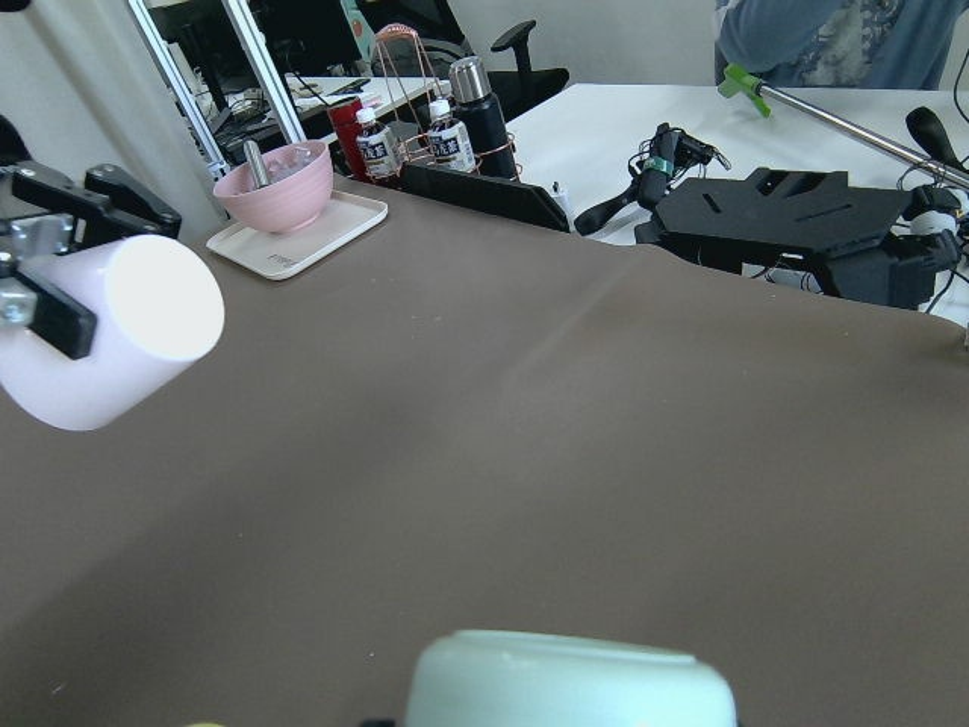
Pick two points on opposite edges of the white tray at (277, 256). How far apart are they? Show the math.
Real size: about 26.5 cm
Edge pixels: (232, 260), (387, 209)
Size in the image = sqrt((387 - 232)^2 + (260 - 209)^2) = 163 px
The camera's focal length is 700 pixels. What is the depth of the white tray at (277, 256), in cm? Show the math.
Depth = focal length * real size / size in the image = 700 * 26.5 / 163 = 113.8 cm
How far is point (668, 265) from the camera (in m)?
0.730
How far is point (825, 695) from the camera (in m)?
0.365
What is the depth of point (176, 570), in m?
0.588
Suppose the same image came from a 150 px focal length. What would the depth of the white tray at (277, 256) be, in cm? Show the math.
Depth = focal length * real size / size in the image = 150 * 26.5 / 163 = 24.4 cm
